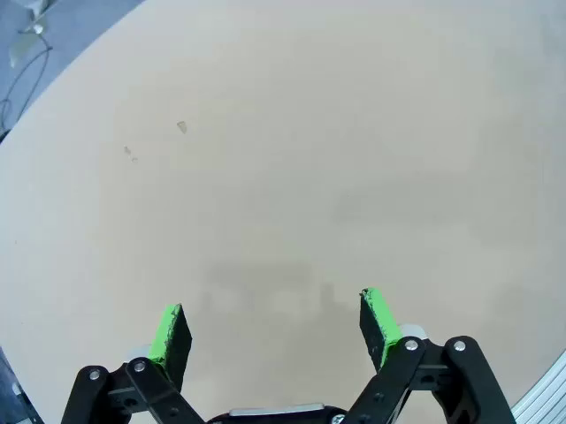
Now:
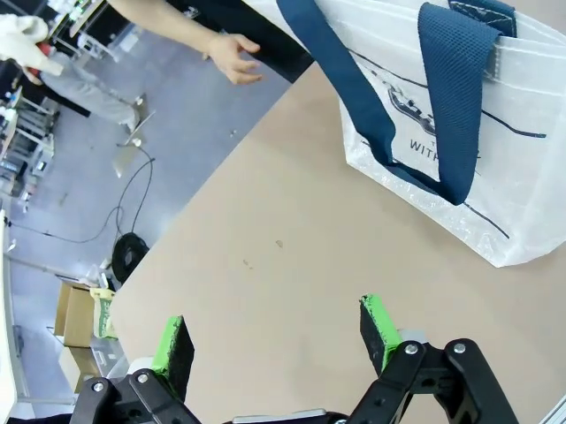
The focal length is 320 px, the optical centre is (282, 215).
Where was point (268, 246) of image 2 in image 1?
[168, 132]
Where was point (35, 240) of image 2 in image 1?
out of view
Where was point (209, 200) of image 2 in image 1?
[96, 66]
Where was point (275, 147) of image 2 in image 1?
[204, 4]
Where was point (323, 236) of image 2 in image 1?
[254, 126]
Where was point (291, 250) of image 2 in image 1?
[202, 140]
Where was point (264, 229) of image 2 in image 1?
[166, 107]
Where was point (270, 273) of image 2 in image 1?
[165, 172]
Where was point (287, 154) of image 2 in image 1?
[220, 13]
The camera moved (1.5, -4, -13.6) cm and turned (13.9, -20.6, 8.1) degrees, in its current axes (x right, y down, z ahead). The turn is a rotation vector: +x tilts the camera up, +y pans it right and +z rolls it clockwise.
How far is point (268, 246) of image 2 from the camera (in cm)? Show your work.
Match in image 1: (168, 132)
Lens distortion: too large to triangulate
Depth ~ 43.6 cm
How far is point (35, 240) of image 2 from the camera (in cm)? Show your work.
Match in image 1: out of view, so can't triangulate
Depth ~ 280.3 cm
